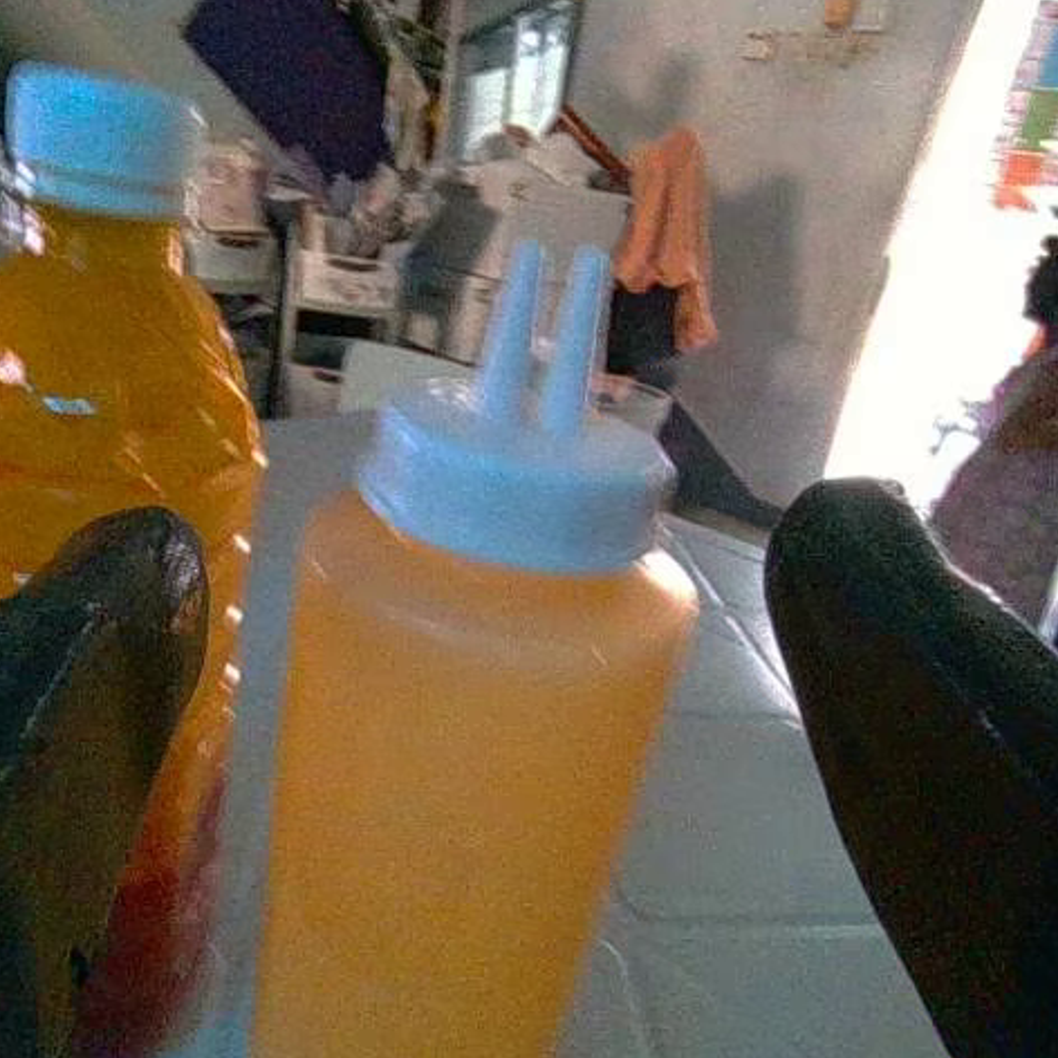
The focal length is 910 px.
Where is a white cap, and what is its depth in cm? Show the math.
Location: (99, 144)
Edge pixels: (86, 210), (112, 80)
Apparent size = √((112 − 86)² + (210 − 80)²) = 133 px
True size ≈ 2.0 cm
Distance from the camera = focal length × true size / apparent size = 910 × 2.0 / 133 = 13.7 cm
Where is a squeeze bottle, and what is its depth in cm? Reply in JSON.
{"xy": [492, 622], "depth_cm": 10.8}
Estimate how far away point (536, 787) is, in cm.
11.7
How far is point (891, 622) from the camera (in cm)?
7.6
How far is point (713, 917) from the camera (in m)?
0.260
